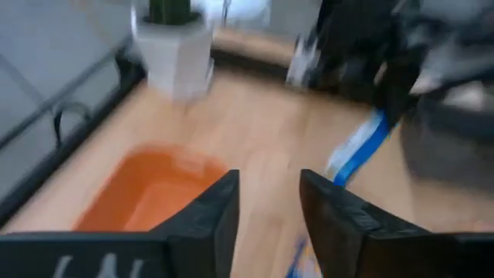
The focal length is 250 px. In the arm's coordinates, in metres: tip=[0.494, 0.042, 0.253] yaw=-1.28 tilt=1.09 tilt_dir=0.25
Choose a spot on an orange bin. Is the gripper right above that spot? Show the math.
Orange bin: pixel (162, 177)
Spot straight below the gripper: below the image
Error right in the image ≈ -0.119 m
Error up in the image ≈ 0.146 m
Image right, in the arm's axes = (cos(yaw), sin(yaw)) = (cos(-1.28), sin(-1.28)) = (0.287, -0.958)
Image up, in the arm's axes = (-sin(yaw), cos(yaw)) = (0.958, 0.287)
Move = error right · image right + error up · image up = -0.119 · (0.287, -0.958) + 0.146 · (0.958, 0.287) = (0.106, 0.156) m
New position = tip + move = (0.494, 0.042) + (0.106, 0.156) = (0.600, 0.198) m
Length of the move = √(0.106² + 0.156²) = 0.189 m
Lined up (within 0.02 m)? 0.189 ≥ 0.02, so no
